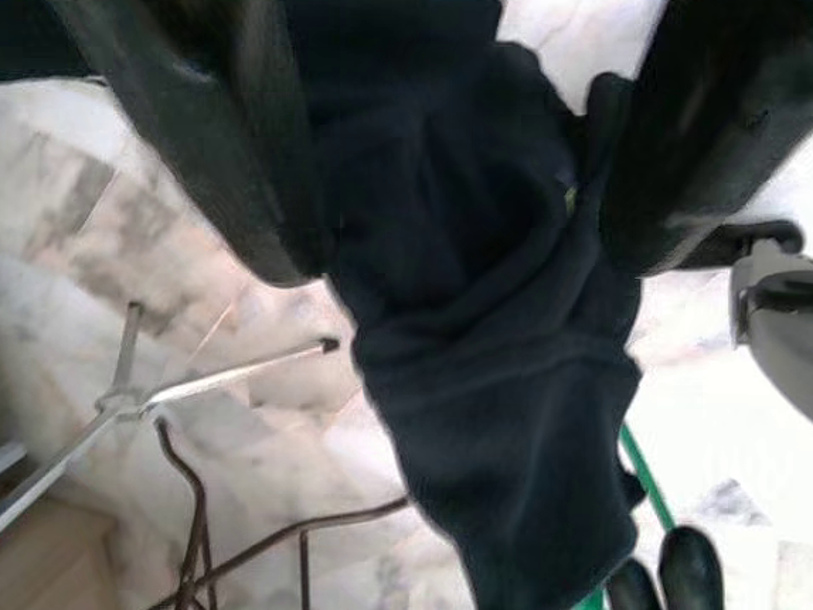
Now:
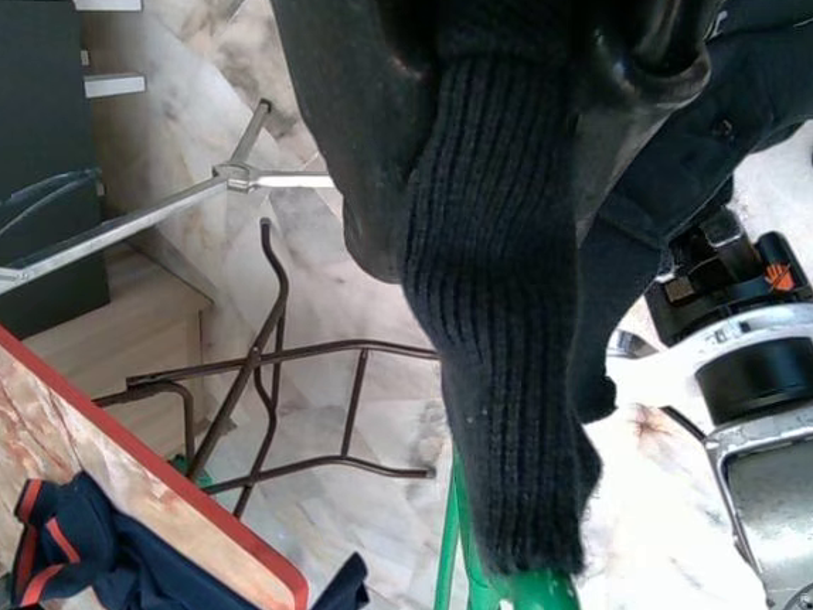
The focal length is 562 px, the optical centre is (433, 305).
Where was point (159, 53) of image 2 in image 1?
[1, 278]
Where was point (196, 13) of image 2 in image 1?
[38, 233]
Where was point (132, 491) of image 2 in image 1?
out of view
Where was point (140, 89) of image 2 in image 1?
out of view
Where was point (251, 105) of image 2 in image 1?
[120, 311]
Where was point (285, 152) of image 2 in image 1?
[167, 347]
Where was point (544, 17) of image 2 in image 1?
moved
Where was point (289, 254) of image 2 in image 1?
[195, 447]
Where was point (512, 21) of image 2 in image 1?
moved
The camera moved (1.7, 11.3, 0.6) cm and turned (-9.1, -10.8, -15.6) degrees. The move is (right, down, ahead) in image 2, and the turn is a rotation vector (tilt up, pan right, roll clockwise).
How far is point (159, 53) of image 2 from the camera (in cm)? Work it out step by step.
In image 1: (1, 278)
Lens distortion: too large to triangulate
Depth ≈ 126.5 cm
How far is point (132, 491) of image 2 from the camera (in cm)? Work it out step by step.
In image 1: out of view, so can't triangulate
Depth ≈ 65.5 cm
